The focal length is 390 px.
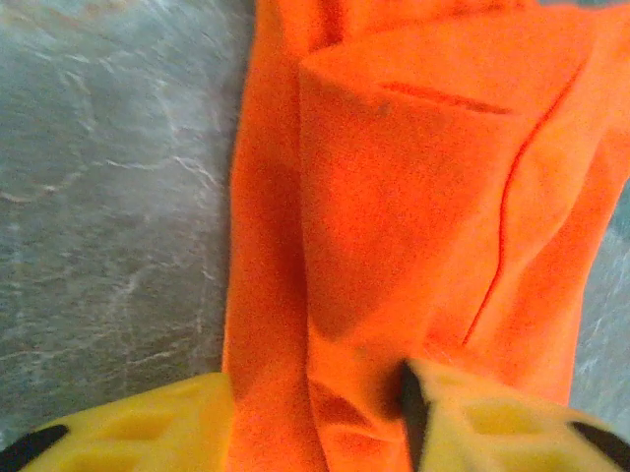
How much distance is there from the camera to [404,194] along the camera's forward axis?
94mm

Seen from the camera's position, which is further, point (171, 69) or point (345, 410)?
point (345, 410)

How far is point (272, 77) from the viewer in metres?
0.086

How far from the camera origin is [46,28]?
0.218 feet

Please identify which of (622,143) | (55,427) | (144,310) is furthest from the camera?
(622,143)

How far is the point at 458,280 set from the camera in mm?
125

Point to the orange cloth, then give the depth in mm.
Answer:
(413, 197), 95 mm

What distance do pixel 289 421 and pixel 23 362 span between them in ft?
0.214

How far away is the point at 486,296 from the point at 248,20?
113mm

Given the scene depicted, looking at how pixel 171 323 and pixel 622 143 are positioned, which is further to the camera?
pixel 622 143

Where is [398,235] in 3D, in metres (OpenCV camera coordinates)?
(0.022, 0.000, 0.096)

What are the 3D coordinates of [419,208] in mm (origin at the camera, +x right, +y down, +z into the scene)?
(27, -7, 97)

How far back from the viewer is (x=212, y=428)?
7.9cm

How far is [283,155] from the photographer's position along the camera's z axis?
0.090 meters

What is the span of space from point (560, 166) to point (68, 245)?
14.1 cm

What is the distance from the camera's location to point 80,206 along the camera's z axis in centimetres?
7.6

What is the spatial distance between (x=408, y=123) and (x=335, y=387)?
0.224ft

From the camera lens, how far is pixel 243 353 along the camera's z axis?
0.099 metres
